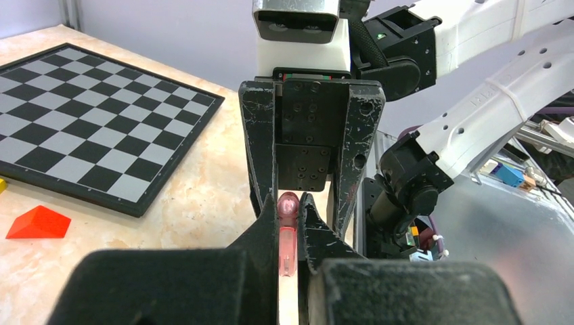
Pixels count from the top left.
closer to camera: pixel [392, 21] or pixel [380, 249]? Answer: pixel [392, 21]
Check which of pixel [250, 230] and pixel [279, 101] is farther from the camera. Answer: pixel [279, 101]
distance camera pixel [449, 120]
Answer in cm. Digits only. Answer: 36.1
